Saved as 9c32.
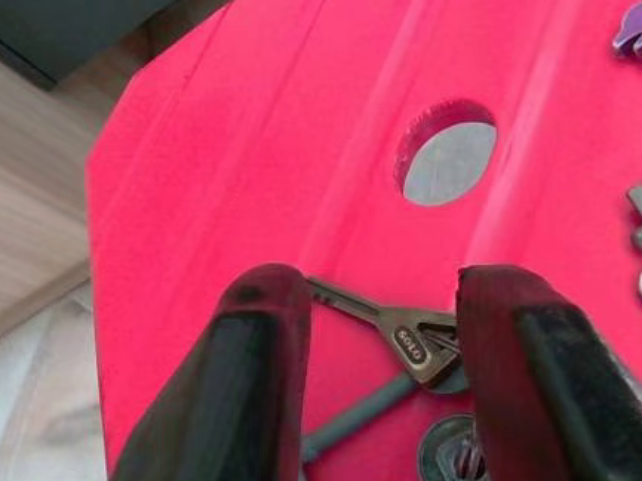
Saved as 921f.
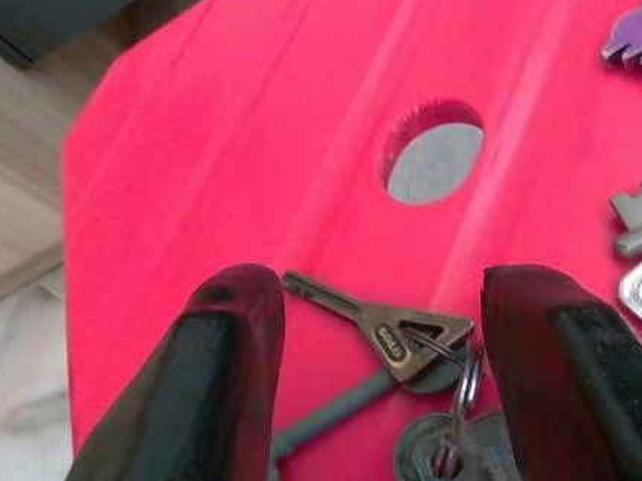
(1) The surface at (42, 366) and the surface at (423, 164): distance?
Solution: 83.0 centimetres
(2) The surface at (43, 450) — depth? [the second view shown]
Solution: 80.5 centimetres
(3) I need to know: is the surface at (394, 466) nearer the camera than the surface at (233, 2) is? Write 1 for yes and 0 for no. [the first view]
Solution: 1
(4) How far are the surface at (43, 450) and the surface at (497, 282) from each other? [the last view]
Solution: 84.9 centimetres
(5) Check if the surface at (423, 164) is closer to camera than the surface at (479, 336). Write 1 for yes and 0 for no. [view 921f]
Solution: 0
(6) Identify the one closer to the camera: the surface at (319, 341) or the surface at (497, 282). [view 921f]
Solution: The surface at (497, 282)
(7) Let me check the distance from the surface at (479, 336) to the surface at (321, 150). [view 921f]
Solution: 8.1 centimetres
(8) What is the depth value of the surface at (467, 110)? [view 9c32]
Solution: 17.2 centimetres
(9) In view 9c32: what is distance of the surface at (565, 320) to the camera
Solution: 7.1 centimetres
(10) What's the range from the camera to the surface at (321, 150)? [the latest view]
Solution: 18.6 centimetres
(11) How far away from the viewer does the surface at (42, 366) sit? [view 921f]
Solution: 86.3 centimetres
